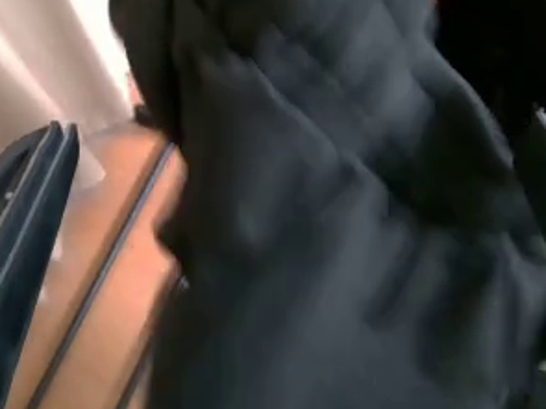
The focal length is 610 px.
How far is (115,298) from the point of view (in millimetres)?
1293

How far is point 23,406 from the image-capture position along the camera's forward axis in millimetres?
1218

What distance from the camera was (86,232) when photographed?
134.4 cm

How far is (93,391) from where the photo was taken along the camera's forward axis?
4.028ft

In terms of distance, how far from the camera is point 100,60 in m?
1.160

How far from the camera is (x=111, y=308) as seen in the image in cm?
128.6

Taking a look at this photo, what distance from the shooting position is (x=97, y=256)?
132.9cm
